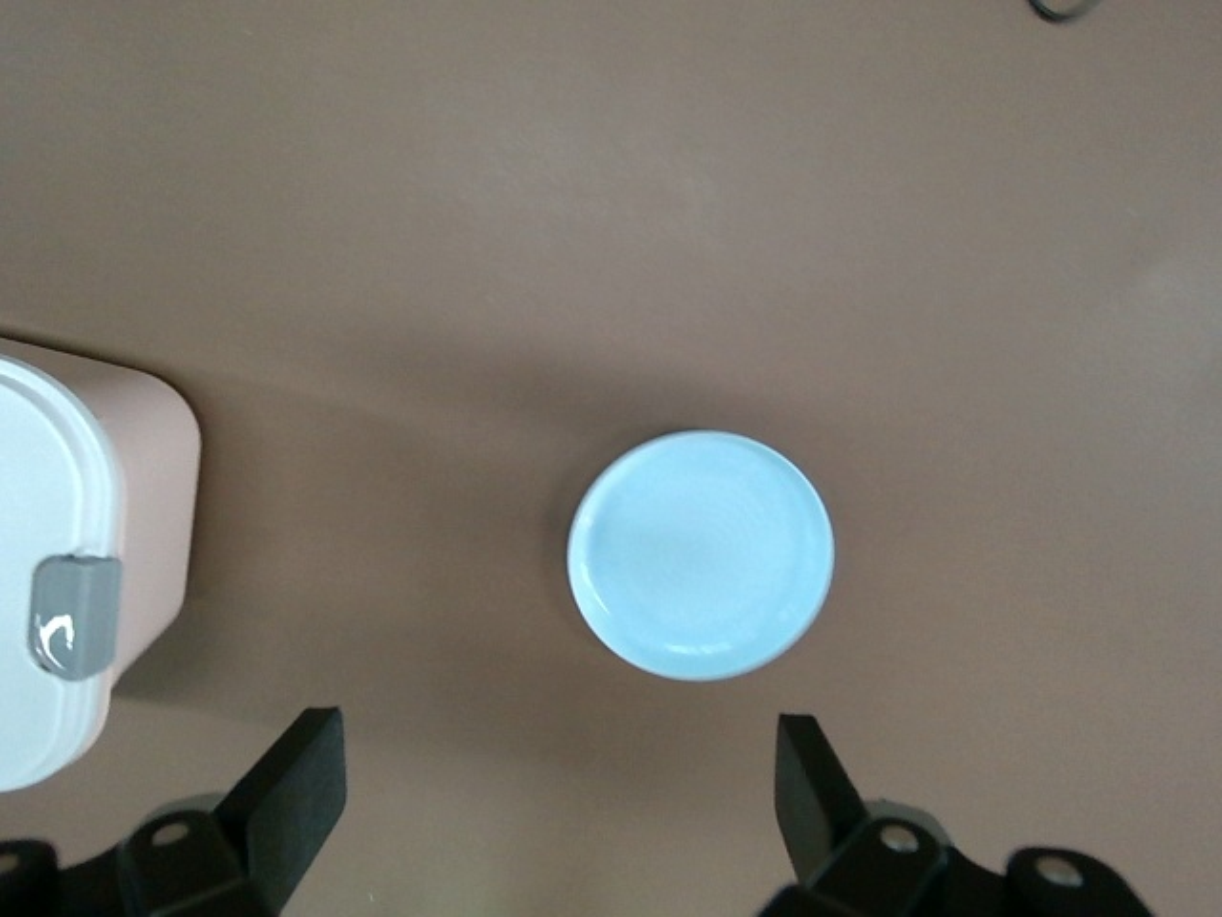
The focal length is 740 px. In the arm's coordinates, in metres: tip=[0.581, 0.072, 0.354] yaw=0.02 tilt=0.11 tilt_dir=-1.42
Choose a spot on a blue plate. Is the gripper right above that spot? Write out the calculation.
Blue plate: pixel (701, 554)
Where the gripper would land: (587, 432)
Offset right in the image: about 0.079 m
Offset up in the image: about -0.091 m
Image right, in the arm's axes = (cos(yaw), sin(yaw)) = (cos(0.02), sin(0.02)) = (1.000, 0.020)
Image up, in the arm's axes = (-sin(yaw), cos(yaw)) = (-0.020, 1.000)
Move = offset right * image right + offset up * image up = 0.079 * (1.000, 0.020) + (-0.091) * (-0.020, 1.000) = (0.081, -0.089) m
Target = tip + move = (0.581, 0.072) + (0.081, -0.089) = (0.662, -0.017) m
Length of the move = sqrt(0.081^2 + (-0.089)^2) = 0.120 m
Lined up (within 0.02 m)? 0.120 >= 0.02, so no
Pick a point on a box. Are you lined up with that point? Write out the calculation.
Box: pixel (39, 537)
Where the gripper would land: (587, 432)
Offset right in the image: about -0.267 m
Offset up in the image: about -0.019 m
Image right, in the arm's axes = (cos(yaw), sin(yaw)) = (cos(0.02), sin(0.02)) = (1.000, 0.020)
Image up, in the arm's axes = (-sin(yaw), cos(yaw)) = (-0.020, 1.000)
Move = offset right * image right + offset up * image up = -0.267 * (1.000, 0.020) + (-0.019) * (-0.020, 1.000) = (-0.267, -0.024) m
Target = tip + move = (0.581, 0.072) + (-0.267, -0.024) = (0.314, 0.048) m
Length of the move = sqrt((-0.267)^2 + (-0.024)^2) = 0.268 m
Lined up (within 0.02 m)? 0.268 >= 0.02, so no
